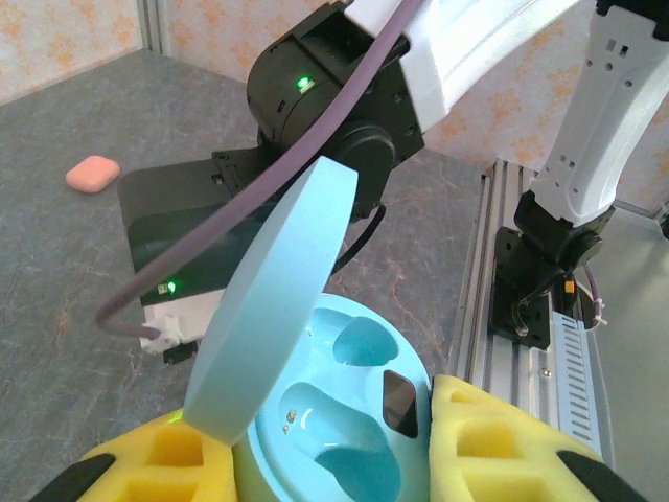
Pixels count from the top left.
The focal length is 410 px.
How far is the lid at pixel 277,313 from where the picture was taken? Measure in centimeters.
Roughly 6.1 cm.
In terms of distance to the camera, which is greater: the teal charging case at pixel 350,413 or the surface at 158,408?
the surface at 158,408
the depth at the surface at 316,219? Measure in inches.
It's about 2.6 in away.
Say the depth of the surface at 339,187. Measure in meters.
About 0.074 m from the camera.
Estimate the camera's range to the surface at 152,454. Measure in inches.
Close to 2.6 in.
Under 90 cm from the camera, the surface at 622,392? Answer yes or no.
Yes
